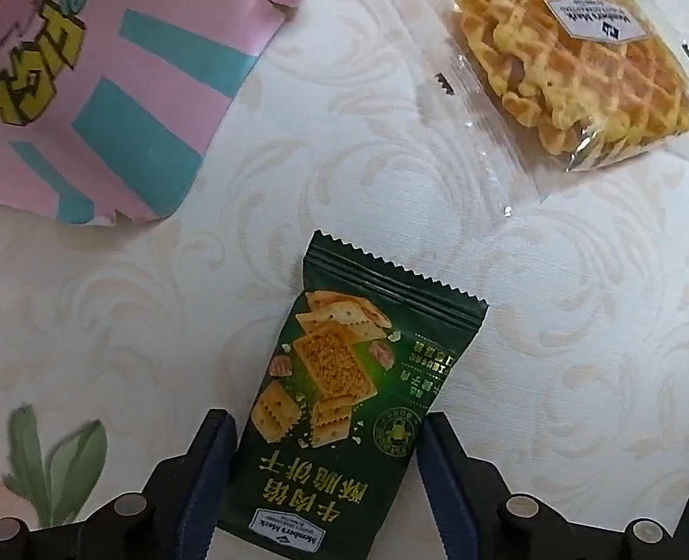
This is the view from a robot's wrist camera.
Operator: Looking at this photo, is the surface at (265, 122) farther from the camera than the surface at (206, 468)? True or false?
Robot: true
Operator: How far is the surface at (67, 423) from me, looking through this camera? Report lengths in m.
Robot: roughly 0.122m
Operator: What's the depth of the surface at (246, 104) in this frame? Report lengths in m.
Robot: roughly 0.135m
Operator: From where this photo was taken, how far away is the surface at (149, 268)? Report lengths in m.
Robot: roughly 0.129m
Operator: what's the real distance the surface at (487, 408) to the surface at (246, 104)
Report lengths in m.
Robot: roughly 0.122m
